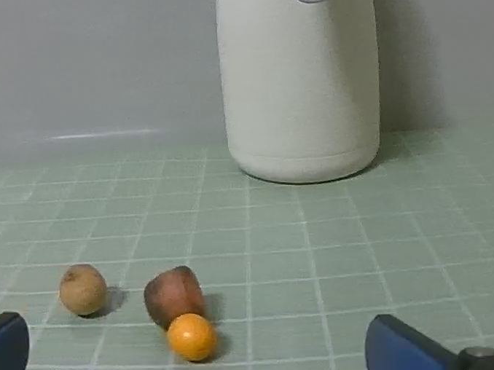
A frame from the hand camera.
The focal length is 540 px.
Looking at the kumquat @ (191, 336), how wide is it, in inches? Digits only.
1.0
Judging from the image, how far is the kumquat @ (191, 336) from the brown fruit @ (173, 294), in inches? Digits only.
0.9
